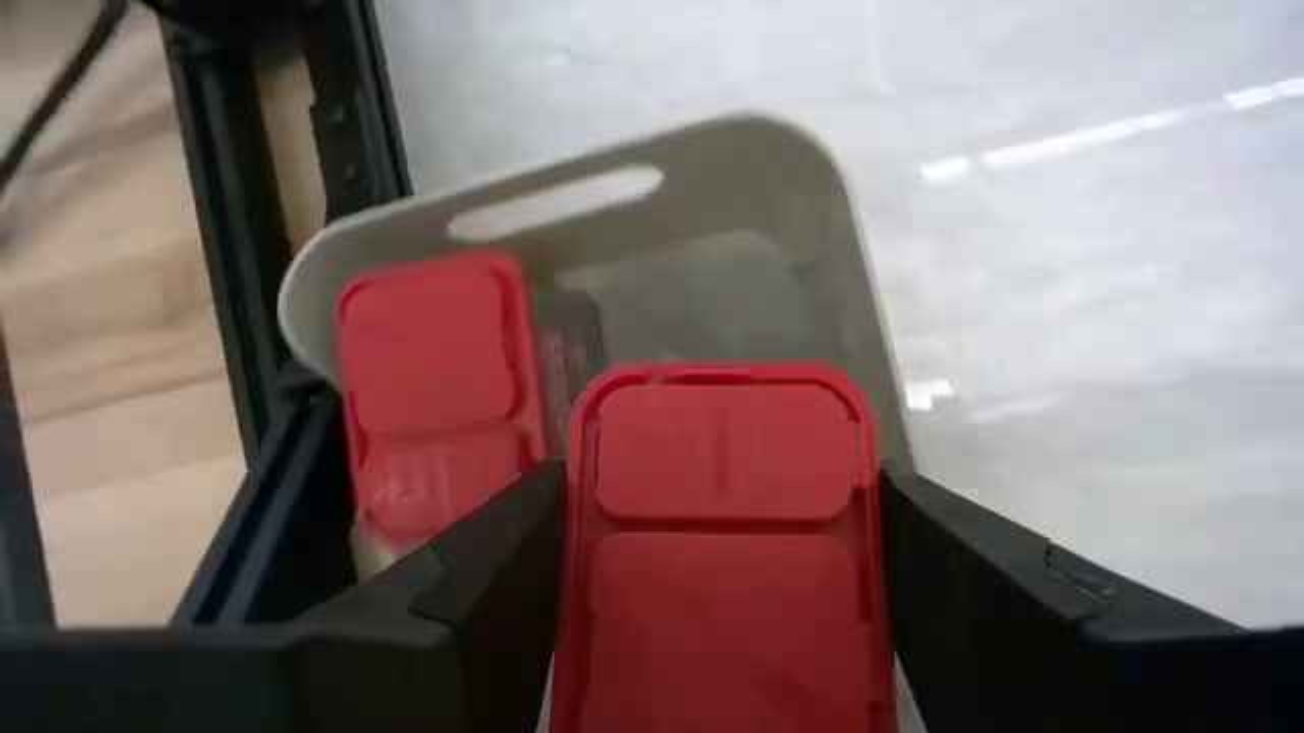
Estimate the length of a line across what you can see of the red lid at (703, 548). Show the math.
Actual size ≈ 4.3 cm
Opposite edges: (569, 548), (877, 548)
Size in the image = 877 - 569 = 308 px
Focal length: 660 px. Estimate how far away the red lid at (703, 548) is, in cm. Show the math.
Distance = focal length * actual size / size in the image = 660 * 4.3 / 308 = 9.2 cm
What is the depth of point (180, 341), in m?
0.26
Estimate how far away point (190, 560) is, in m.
0.26
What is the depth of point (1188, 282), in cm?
20.3
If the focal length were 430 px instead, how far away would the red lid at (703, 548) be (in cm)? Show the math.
Distance = focal length * actual size / size in the image = 430 * 4.3 / 308 = 6.0 cm
